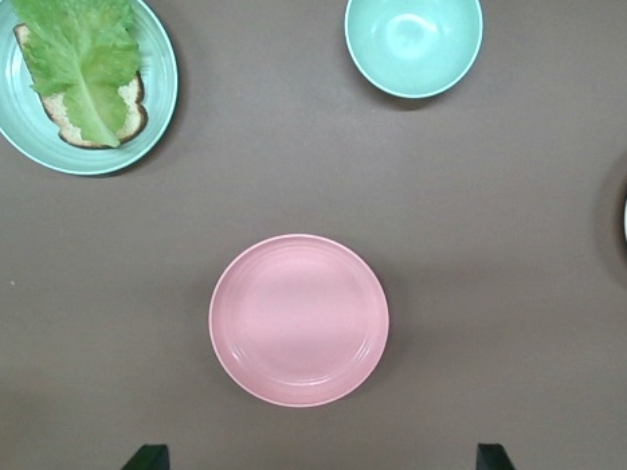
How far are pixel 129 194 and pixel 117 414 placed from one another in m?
0.259

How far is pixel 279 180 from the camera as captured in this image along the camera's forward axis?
57.9 cm

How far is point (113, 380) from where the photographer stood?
2.018ft

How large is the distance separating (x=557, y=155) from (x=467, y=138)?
0.103 m

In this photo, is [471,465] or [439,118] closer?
[439,118]

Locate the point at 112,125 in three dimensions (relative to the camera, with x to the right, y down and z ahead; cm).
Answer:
(-20.1, -10.9, 54.5)

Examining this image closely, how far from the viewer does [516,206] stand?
22.40 inches

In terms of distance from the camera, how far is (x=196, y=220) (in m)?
0.589

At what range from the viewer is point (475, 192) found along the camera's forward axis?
570 millimetres

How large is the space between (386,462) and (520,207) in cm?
34.2

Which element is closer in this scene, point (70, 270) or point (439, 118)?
point (439, 118)

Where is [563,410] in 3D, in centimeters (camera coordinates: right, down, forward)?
(30.1, 21.2, 59.4)

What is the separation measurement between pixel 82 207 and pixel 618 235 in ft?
1.973

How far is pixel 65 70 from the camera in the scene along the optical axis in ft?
1.781

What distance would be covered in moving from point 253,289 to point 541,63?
401 mm

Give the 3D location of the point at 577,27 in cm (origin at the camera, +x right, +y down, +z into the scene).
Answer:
(28.4, -22.3, 54.4)

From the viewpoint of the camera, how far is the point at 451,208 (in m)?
0.573

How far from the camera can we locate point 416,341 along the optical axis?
59.3 centimetres

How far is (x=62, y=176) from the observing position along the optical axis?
589mm

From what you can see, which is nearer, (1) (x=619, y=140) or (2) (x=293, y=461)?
(1) (x=619, y=140)

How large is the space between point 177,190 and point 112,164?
70mm
